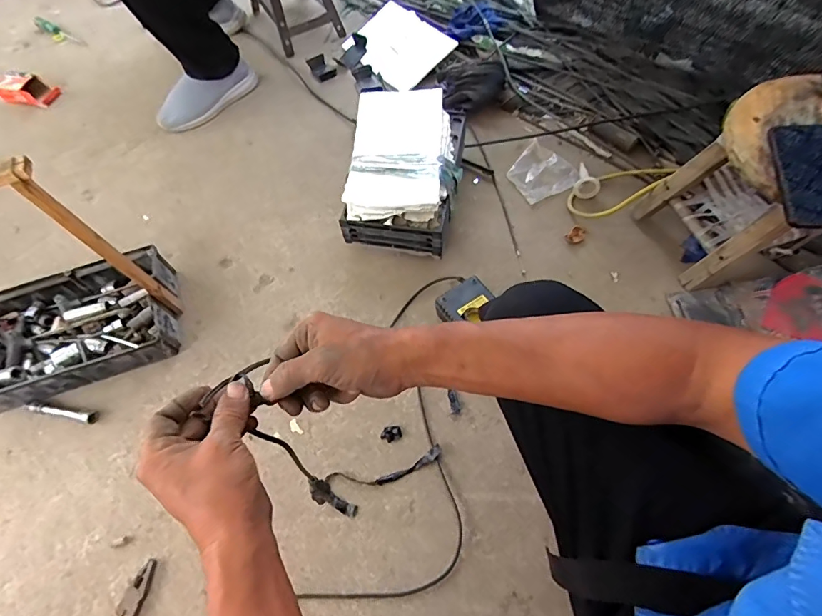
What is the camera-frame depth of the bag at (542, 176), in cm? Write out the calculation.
Opposite edges: (523, 150), (571, 188)
Physical size across the line of sight ≈ 12.8 cm
Apparent size = sqrt((571 - 523)^2 + (188 - 150)^2) = 61 px
Focal length ≈ 450 px
Distance from the camera = focal length * physical size / apparent size = 450 * 12.8 / 61 = 94.4 cm
